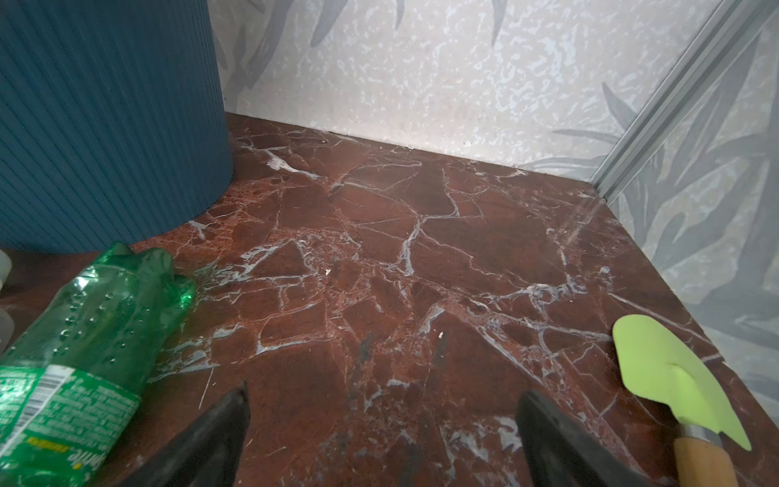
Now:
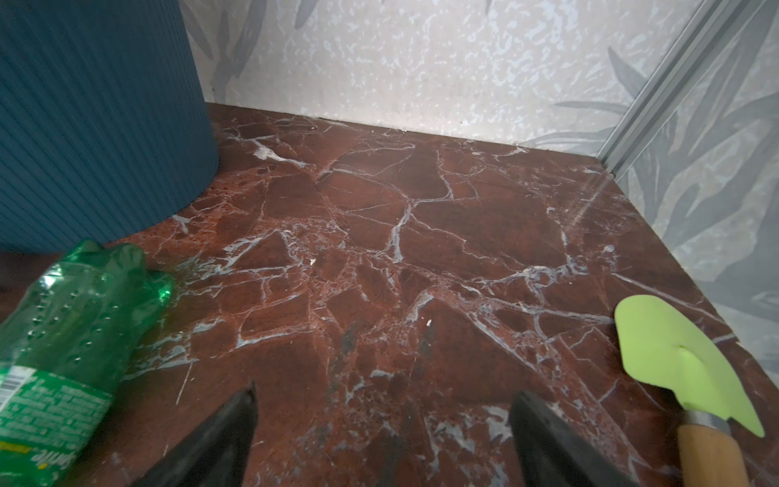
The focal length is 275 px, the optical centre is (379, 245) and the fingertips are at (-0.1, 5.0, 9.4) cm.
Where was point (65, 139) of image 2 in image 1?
[96, 142]
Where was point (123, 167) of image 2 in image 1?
[148, 172]
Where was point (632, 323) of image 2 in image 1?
[629, 341]
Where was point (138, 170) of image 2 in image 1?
[161, 175]
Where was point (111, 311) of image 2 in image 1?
[144, 314]
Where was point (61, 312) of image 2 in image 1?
[95, 313]
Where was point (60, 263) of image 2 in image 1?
[94, 265]
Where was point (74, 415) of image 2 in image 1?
[107, 416]
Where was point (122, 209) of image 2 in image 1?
[143, 213]
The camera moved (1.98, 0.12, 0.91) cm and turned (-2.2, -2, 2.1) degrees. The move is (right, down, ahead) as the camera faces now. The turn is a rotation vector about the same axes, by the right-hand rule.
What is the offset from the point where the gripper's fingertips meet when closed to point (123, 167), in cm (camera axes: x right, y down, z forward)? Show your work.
Match in image 1: (148, 172)
Lens distortion: small
Corrected for the turn = (148, 172) rotated by (2.2, 2, -2.1) degrees = (159, 171)
Parallax in x = 159 - 123 = 36 px
Pixels from centre = 159 - 379 = -220 px
Depth = (focal length * move right - pixels from centre * move ahead) / parallax = (275 * 1.98 - (-220) * 0.91) / 36 = (544.5 - (-200.2)) / 36 = 744.7 / 36 = 20.7 cm
Right of the camera: about -19.3 cm
Down from the camera: about -5.5 cm
From the fingertips = (right, down, depth) - fingertips = (-19.3, -5.5, 20.7) - (-0.1, 5.0, 9.4) = (-19.2, -10.5, 11.3) cm
Is that point where the fingertips would close? no
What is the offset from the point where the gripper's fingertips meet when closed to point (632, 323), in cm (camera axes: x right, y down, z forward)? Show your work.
Match in image 1: (629, 341)
Lens distortion: small
Corrected for the turn = (629, 341) rotated by (2.2, 2, -2.1) degrees = (647, 323)
Parallax in x = 647 - 632 = 15 px
Pixels from centre = 647 - 379 = 268 px
Depth = (focal length * move right - pixels from centre * move ahead) / parallax = (275 * 1.98 - 268 * 0.91) / 15 = (544.5 - 243.88) / 15 = 300.62 / 15 = 20.0 cm
Right of the camera: about 18.5 cm
Down from the camera: about 5.3 cm
From the fingertips = (right, down, depth) - fingertips = (18.5, 5.3, 20.0) - (-0.1, 5.0, 9.4) = (18.6, 0.3, 10.6) cm
Is that point where the fingertips would close? no
